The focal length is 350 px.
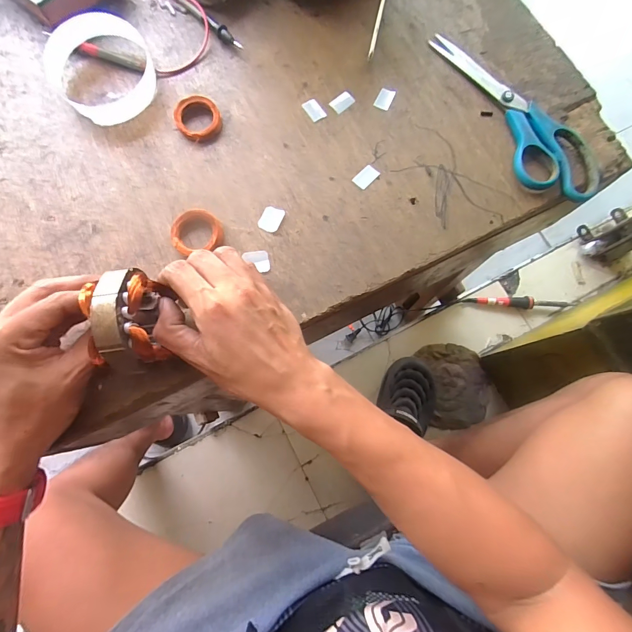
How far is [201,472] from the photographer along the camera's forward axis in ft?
2.443

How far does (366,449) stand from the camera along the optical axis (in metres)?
0.259

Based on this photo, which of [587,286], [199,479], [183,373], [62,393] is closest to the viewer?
[62,393]

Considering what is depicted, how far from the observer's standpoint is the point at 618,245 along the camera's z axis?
32.08 inches

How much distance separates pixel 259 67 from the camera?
37.9 centimetres

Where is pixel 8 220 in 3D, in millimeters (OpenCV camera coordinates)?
(-287, -89, 332)

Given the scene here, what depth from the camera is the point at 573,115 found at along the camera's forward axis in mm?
378

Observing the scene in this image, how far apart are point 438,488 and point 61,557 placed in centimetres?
39.9

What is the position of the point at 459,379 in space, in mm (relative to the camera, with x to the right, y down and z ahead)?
(320, 141, 790)

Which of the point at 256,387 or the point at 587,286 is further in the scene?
the point at 587,286

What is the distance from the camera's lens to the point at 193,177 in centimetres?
34.6

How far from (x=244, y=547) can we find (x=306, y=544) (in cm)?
7.7

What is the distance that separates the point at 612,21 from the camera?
1305 mm

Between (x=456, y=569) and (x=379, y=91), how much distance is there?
1.432ft

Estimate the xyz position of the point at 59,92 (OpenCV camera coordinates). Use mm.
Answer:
(-265, -230, 366)

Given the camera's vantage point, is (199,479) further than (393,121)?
Yes

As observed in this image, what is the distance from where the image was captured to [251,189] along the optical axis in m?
0.344

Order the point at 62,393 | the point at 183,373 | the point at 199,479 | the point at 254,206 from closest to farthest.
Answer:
the point at 62,393 < the point at 183,373 < the point at 254,206 < the point at 199,479

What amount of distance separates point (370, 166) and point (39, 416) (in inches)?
13.54

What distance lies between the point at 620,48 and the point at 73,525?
2.073 metres

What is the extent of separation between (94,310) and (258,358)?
10.9 cm

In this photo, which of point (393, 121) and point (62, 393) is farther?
point (393, 121)

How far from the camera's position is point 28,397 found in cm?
23.7
